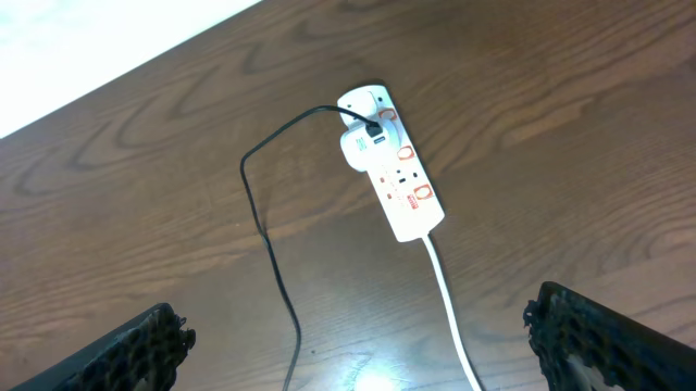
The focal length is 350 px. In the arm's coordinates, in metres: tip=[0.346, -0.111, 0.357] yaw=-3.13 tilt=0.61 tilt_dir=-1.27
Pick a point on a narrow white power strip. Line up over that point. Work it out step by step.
Narrow white power strip: pixel (392, 179)
Going straight down, the gripper lands at: (402, 264)
Gap right in the picture ≈ -0.010 m
Gap up in the picture ≈ 0.106 m
Picture right, in the arm's axes = (cos(yaw), sin(yaw)) = (cos(-3.13), sin(-3.13)) = (-1.000, -0.012)
Picture up, in the arm's axes = (-sin(yaw), cos(yaw)) = (0.012, -1.000)
Move = gap right × picture right + gap up × picture up = -0.010 × (-1.000, -0.012) + 0.106 × (0.012, -1.000) = (0.011, -0.106) m
Target = tip + move = (0.346, -0.111) + (0.011, -0.106) = (0.357, -0.217) m
Distance to move = √(0.011² + (-0.106)²) = 0.107 m
Already lined up (within 0.02 m)? 0.107 ≥ 0.02, so no
